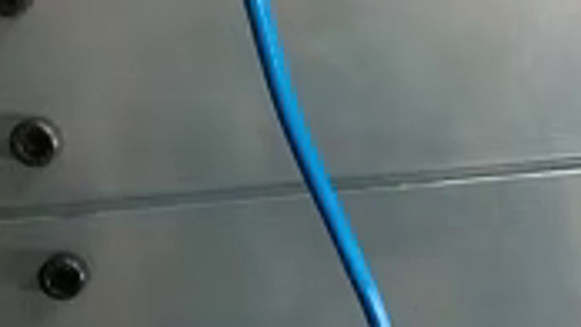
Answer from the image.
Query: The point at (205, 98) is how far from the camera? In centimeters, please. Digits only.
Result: 21.9
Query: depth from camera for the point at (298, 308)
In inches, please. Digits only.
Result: 9.0
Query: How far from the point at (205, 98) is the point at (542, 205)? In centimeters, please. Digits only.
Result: 7.7
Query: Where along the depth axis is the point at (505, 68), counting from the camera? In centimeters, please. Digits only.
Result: 21.4
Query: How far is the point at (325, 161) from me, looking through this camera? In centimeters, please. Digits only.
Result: 22.0
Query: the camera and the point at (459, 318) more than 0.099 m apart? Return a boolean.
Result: true
